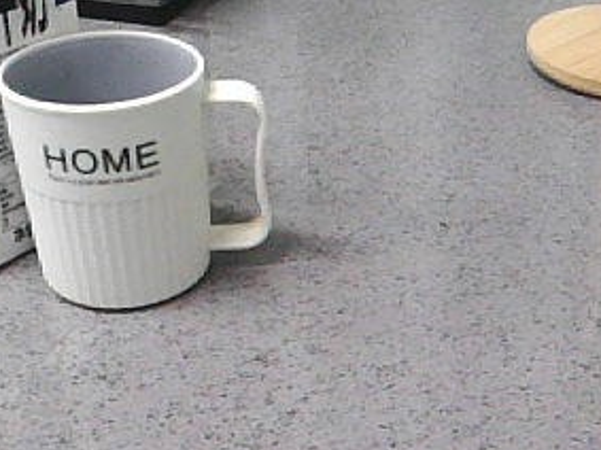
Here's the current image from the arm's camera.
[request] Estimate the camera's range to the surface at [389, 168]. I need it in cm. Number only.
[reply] 52.8
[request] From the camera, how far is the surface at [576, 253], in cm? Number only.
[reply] 45.3
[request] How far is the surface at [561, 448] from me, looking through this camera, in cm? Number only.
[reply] 34.5
